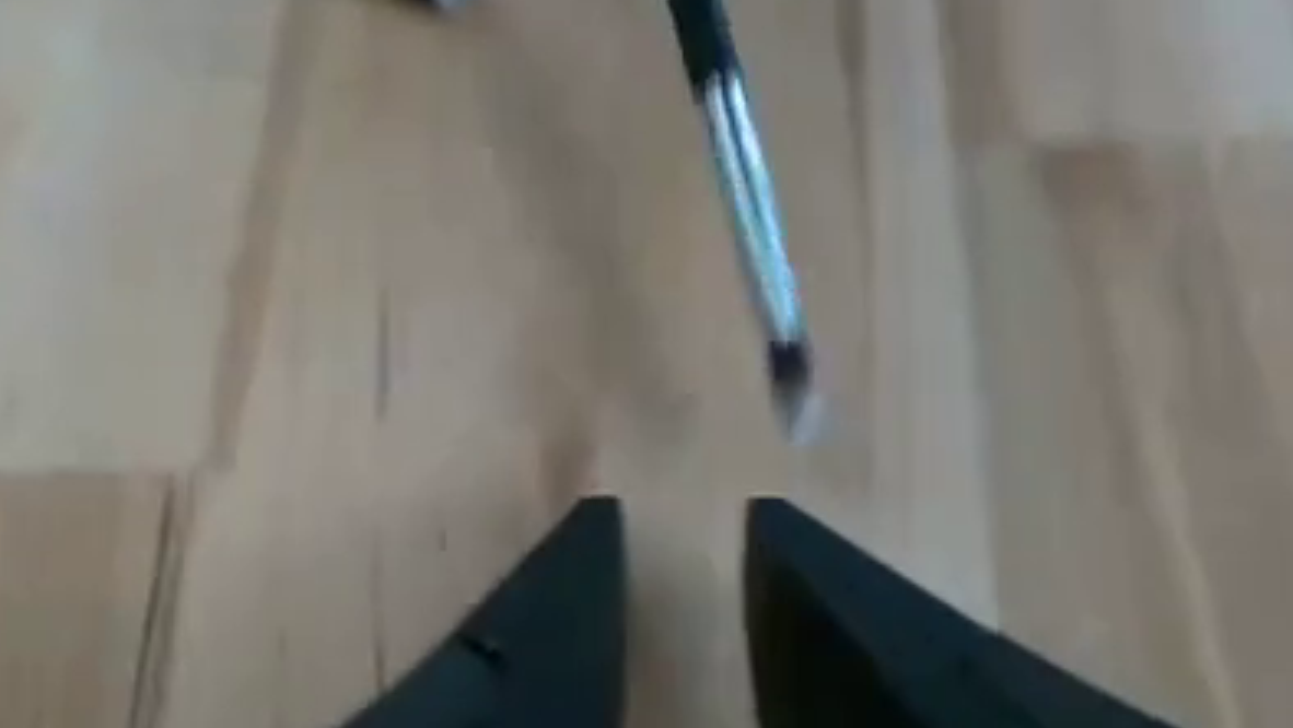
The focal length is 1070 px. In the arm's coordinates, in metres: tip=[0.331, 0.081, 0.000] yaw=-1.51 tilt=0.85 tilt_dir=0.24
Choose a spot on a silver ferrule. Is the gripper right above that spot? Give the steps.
Silver ferrule: at (749, 218)
Spot straight below the gripper: (709, 557)
Gap right in the image ≈ 0.007 m
Gap up in the image ≈ 0.038 m
Image right, in the arm's axes = (cos(yaw), sin(yaw)) = (cos(-1.51), sin(-1.51)) = (0.061, -0.998)
Image up, in the arm's axes = (-sin(yaw), cos(yaw)) = (0.998, 0.061)
Move = gap right * image right + gap up * image up = 0.007 * (0.061, -0.998) + 0.038 * (0.998, 0.061) = (0.038, -0.005) m
Target = tip + move = (0.331, 0.081) + (0.038, -0.005) = (0.369, 0.076) m
Length of the move = sqrt(0.038^2 + (-0.005)^2) = 0.038 m
Lined up (within 0.02 m)? 0.038 >= 0.02, so no
